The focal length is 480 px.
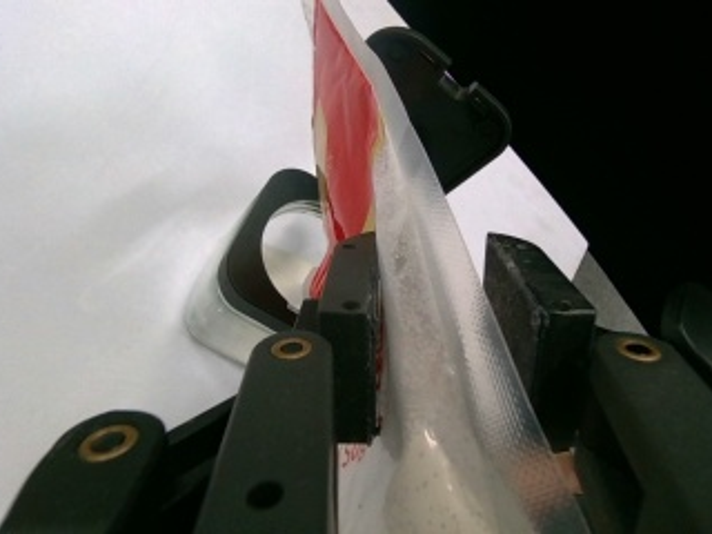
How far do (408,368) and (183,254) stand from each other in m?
0.218

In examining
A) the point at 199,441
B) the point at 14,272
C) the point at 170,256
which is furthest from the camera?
the point at 170,256

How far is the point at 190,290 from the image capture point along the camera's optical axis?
26.9 centimetres

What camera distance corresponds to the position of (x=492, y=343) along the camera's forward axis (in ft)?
0.263

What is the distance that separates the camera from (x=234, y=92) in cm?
32.7

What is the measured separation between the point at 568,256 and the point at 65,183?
0.408 metres

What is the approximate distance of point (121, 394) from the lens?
236 millimetres

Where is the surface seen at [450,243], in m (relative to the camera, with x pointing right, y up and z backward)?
(0.019, 0.005, -0.094)

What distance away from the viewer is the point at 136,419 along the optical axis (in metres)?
0.063

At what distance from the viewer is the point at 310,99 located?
359 mm

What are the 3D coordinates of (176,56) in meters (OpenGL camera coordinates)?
(-0.114, 0.134, -0.314)

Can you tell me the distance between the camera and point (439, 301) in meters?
0.087

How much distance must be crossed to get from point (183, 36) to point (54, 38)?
75mm

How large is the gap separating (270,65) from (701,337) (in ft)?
1.263

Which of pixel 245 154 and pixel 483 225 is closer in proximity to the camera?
pixel 245 154

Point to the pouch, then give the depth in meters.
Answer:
(414, 279), 0.092 meters

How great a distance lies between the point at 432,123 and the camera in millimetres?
199

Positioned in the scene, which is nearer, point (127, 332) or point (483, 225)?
point (127, 332)
